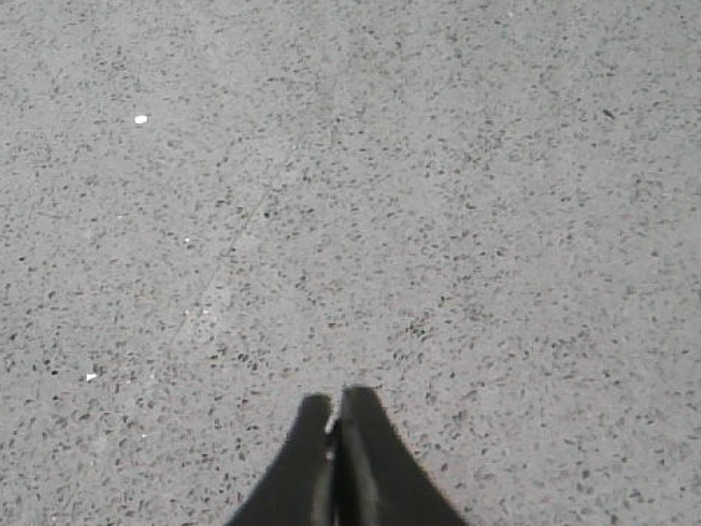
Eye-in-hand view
**Question:** Distance of the spot at pixel [516, 348] from the lens, in centimeters? Reply in plain English.
**Answer:** Estimated at 25.4 centimeters.

**Question:** need distance the spot at pixel [569, 492] to the spot at pixel [340, 440]
Use centimeters. Reply in plain English.
**Answer:** Somewhere around 15.3 centimeters.

**Question:** What's the depth to the spot at pixel [256, 166], in centimeters? Reply in plain English.
**Answer:** That's 31.7 centimeters.

**Question:** From this vantage point, how far off is the spot at pixel [218, 150], in centimeters? Reply in plain English.
**Answer:** Roughly 32.5 centimeters.

**Question:** Which is farther out, the spot at pixel [357, 85] or the spot at pixel [569, 492]? Reply in plain English.
**Answer:** The spot at pixel [357, 85] is deeper.

**Question:** Determine whether the spot at pixel [202, 132] is positioned at a distance of less than 40 centimeters from the camera.
**Answer:** yes

